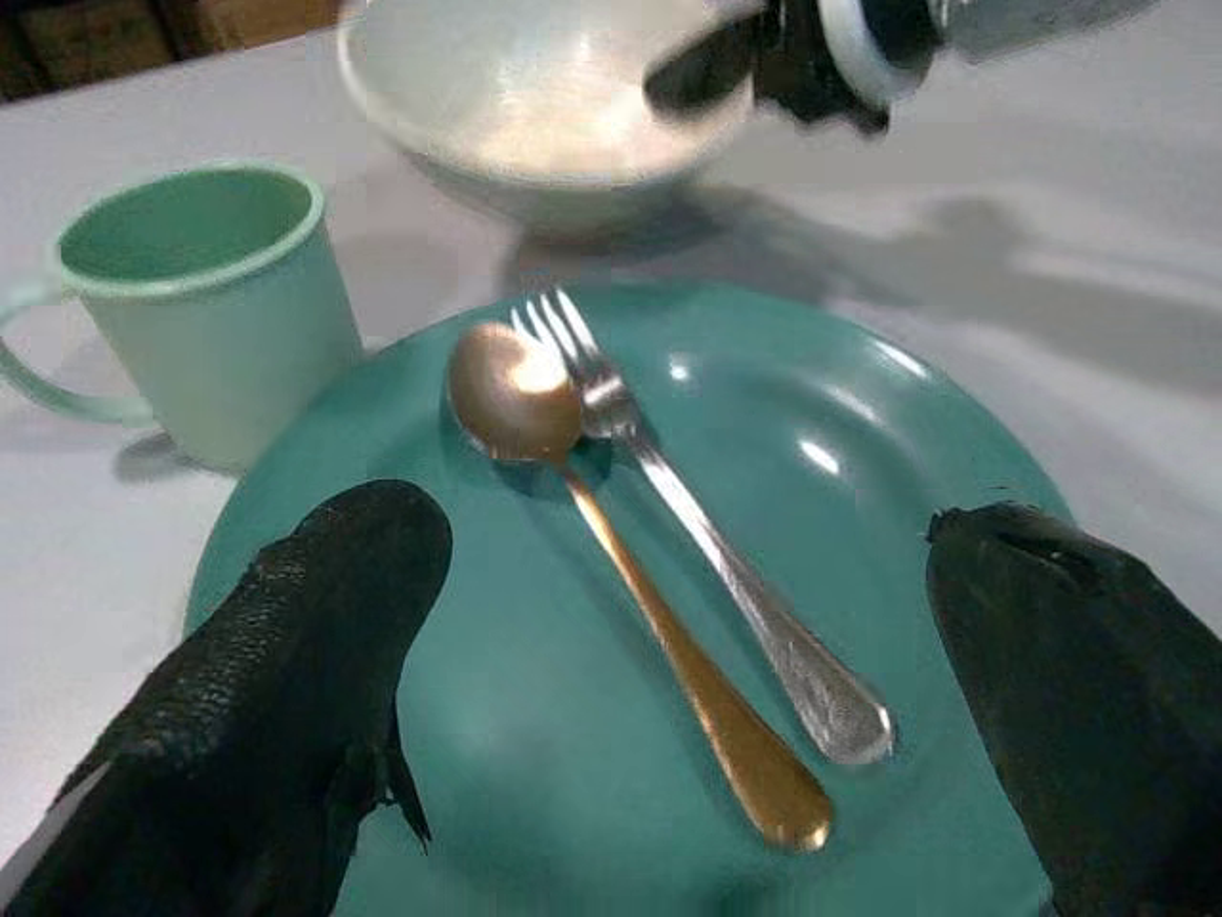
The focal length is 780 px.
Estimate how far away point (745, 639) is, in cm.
21.5
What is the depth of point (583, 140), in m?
0.358
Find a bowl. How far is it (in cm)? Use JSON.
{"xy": [510, 100], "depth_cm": 36.7}
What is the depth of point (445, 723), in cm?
20.5
